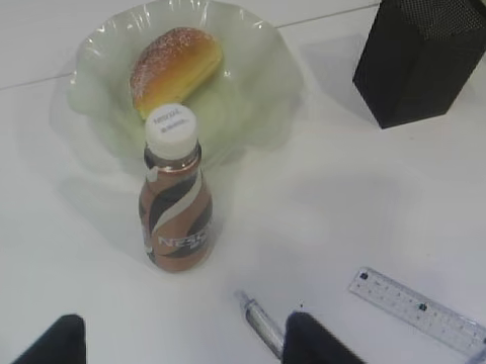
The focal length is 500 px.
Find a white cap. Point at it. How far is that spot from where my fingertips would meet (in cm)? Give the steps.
Where the fingertips would meet: at (184, 348), depth ≈ 12.0 cm
White cap: at (170, 123), depth ≈ 29.8 cm
Ahead = object depth - fingertip depth = 29.8 - 12.0 = 17.8 cm
Right of the fingertips ≈ -0.5 cm
Down from the fingertips ≈ -8.8 cm
Straight-line distance = √(ahead² + right² + down²) = √(17.8² + (-0.5)² + (-8.8)²) = 19.9 cm
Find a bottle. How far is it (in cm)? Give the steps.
Location: (175, 203)
Edges: (143, 188), (208, 188)
Apparent size = 208 - 143 = 65 px
True size ≈ 4.6 cm
Depth = focal length × true size / apparent size = 500 × 4.6 / 65 = 35.4 cm
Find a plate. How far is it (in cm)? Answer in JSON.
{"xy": [242, 107], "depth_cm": 51.7}
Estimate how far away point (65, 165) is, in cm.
49.2
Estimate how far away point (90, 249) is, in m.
0.445
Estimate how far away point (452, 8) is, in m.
0.432
